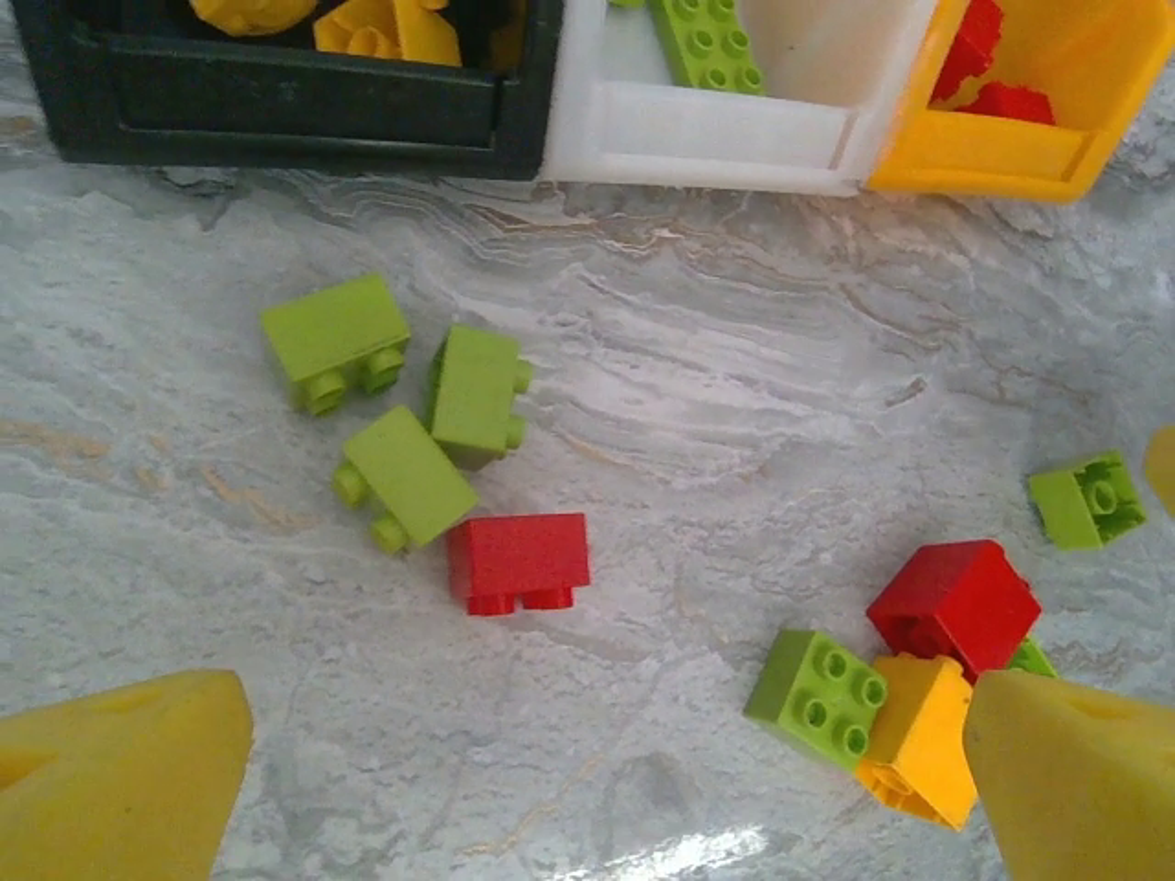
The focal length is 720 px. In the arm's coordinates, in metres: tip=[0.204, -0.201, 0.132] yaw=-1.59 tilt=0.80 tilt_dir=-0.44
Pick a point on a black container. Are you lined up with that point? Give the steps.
Black container: at (140, 87)
Where the gripper would land if it went straight down: (443, 673)
Gap right in the image ≈ -0.085 m
Gap up in the image ≈ 0.132 m
Image right, in the arm's axes = (cos(yaw), sin(yaw)) = (cos(-1.59), sin(-1.59)) = (-0.019, -1.000)
Image up, in the arm's axes = (-sin(yaw), cos(yaw)) = (1.000, -0.019)
Move = gap right × image right + gap up × image up = -0.085 × (-0.019, -1.000) + 0.132 × (1.000, -0.019) = (0.134, 0.082) m
New position = tip + move = (0.204, -0.201) + (0.134, 0.082) = (0.338, -0.119) m
Length of the move = √(0.134² + 0.082²) = 0.157 m
Lined up (within 0.02 m)? 0.157 ≥ 0.02, so no
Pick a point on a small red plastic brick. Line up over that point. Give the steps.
Small red plastic brick: at (957, 601)
Where the gripper would land if it went straight down: (443, 673)
Gap right in the image ≈ 0.157 m
Gap up in the image ≈ 0.020 m
Image right, in the arm's axes = (cos(yaw), sin(yaw)) = (cos(-1.59), sin(-1.59)) = (-0.019, -1.000)
Image up, in the arm's axes = (-sin(yaw), cos(yaw)) = (1.000, -0.019)
Move = gap right × image right + gap up × image up = 0.157 × (-0.019, -1.000) + 0.020 × (1.000, -0.019) = (0.017, -0.157) m
New position = tip + move = (0.204, -0.201) + (0.017, -0.157) = (0.221, -0.358) m
Length of the move = √(0.017² + (-0.157)²) = 0.158 m
Lined up before the move (within 0.02 m)? 0.158 ≥ 0.02, so no
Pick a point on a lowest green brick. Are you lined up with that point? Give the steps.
Lowest green brick: at (817, 696)
Where the gripper would land if it went straight down: (443, 673)
Gap right in the image ≈ 0.110 m
Gap up in the image ≈ -0.008 m
Image right, in the arm's axes = (cos(yaw), sin(yaw)) = (cos(-1.59), sin(-1.59)) = (-0.019, -1.000)
Image up, in the arm's axes = (-sin(yaw), cos(yaw)) = (1.000, -0.019)
Move = gap right × image right + gap up × image up = 0.110 × (-0.019, -1.000) + (-0.008) × (1.000, -0.019) = (-0.010, -0.110) m
New position = tip + move = (0.204, -0.201) + (-0.010, -0.110) = (0.194, -0.311) m
Length of the move = √((-0.010)² + (-0.110)²) = 0.110 m
Lined up (within 0.02 m)? 0.110 ≥ 0.02, so no
